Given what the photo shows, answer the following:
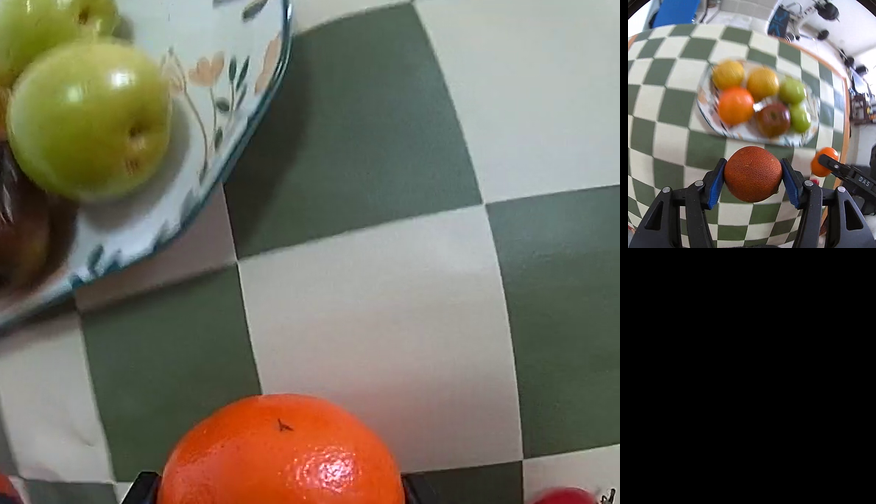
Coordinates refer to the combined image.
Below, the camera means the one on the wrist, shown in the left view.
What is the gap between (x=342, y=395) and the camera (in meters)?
0.129

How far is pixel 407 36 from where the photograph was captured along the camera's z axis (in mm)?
132

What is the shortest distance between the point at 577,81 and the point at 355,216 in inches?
3.26

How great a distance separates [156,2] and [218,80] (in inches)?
2.30

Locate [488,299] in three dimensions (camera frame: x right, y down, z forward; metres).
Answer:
(0.049, 0.011, 0.118)

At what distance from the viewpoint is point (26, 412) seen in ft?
0.580

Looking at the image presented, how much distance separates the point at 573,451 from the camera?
0.343ft

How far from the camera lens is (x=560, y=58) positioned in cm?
11.6

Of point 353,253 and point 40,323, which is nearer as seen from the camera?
point 353,253

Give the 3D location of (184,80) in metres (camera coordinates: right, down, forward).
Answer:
(-0.041, -0.061, 0.144)

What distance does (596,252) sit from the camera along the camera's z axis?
10.9cm

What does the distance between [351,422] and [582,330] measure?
0.231 feet

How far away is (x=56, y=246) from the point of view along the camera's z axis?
14.4 centimetres

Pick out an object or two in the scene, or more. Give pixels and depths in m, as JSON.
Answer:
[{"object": "checkered tablecloth", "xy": [578, 174], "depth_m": 0.112}]

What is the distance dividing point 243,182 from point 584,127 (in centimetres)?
10.7

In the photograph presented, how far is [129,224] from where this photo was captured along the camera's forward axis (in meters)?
0.139

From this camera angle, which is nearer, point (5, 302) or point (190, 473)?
point (190, 473)

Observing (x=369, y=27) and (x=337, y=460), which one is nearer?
(x=337, y=460)
